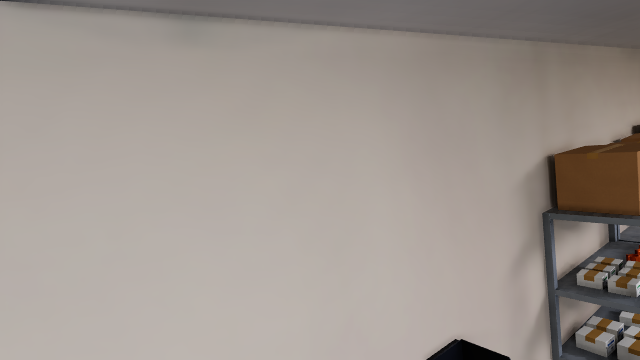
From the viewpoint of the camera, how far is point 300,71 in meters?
1.071

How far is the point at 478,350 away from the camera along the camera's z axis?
1.446 metres

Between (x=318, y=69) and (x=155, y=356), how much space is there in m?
0.821

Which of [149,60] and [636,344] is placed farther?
[636,344]

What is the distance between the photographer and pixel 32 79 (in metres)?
0.717

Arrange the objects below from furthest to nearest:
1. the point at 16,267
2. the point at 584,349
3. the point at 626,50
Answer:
the point at 626,50 > the point at 584,349 > the point at 16,267

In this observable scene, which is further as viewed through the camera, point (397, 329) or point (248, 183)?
point (397, 329)

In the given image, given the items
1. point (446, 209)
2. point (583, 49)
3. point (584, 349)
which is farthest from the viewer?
point (583, 49)

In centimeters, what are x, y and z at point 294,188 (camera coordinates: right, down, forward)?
(-6.9, 2.3, 106.3)

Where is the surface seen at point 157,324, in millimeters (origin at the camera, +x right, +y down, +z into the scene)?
(-353, 314, 853)

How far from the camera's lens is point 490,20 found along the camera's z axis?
1335 mm

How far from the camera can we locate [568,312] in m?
2.152

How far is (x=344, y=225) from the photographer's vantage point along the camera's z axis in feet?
3.845

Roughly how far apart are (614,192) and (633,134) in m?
1.252

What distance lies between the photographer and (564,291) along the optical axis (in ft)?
6.302

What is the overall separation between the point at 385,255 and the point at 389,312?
192 millimetres

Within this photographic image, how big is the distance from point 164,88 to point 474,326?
1.456m

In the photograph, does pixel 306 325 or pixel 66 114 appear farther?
pixel 306 325

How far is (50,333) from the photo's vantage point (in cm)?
73.7

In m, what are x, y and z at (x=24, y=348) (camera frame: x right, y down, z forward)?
(-0.538, 0.307, 0.714)

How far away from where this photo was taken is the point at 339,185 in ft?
3.801

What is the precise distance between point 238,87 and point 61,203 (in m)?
0.453

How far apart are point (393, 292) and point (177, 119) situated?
871mm
